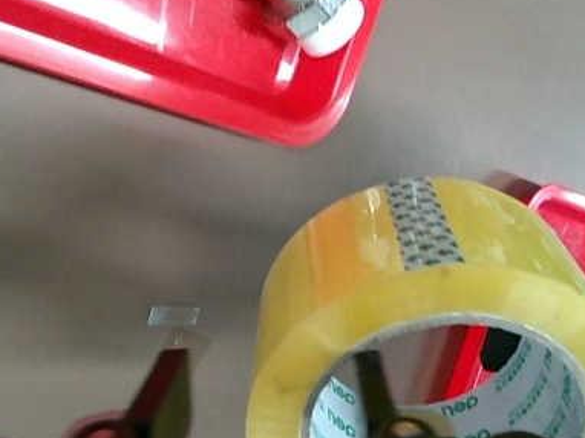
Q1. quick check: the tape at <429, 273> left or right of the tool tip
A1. right

